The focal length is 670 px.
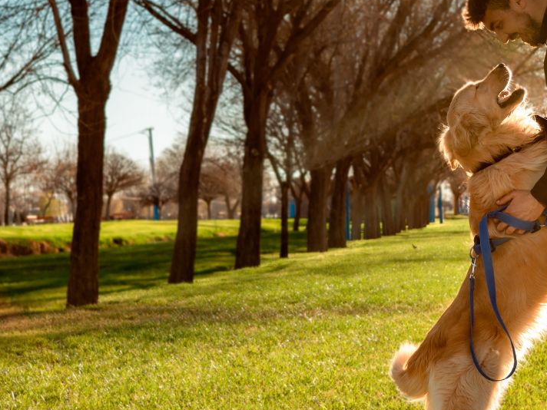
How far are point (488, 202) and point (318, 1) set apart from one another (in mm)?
17374

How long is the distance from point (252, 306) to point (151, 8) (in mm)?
8565

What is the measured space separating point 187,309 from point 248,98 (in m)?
10.2

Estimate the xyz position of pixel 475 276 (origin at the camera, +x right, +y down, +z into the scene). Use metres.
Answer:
(0.99, 0.35, 3.28)

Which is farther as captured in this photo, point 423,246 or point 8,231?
point 8,231

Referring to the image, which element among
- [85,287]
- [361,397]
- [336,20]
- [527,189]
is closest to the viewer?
[527,189]

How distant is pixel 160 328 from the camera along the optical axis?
7835 mm

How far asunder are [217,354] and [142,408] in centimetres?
170

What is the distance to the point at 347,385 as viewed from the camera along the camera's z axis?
16.4 ft

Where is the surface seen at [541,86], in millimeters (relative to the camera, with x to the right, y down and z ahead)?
(6247, -2769, 15802)

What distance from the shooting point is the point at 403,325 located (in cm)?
732

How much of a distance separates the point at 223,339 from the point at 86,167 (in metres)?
4.90

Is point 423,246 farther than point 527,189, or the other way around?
point 423,246

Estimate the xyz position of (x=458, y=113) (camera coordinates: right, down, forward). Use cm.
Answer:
(93, -46, 340)

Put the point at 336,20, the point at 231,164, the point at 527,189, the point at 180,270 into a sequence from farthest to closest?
the point at 231,164
the point at 336,20
the point at 180,270
the point at 527,189

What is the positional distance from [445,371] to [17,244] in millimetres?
28609

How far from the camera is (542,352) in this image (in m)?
5.95

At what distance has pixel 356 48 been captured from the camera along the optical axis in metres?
22.8

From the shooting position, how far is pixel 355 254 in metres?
20.1

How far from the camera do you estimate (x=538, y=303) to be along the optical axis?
3.22 m

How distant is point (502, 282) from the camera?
3.18m

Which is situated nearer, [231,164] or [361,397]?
[361,397]

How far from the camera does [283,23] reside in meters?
21.0
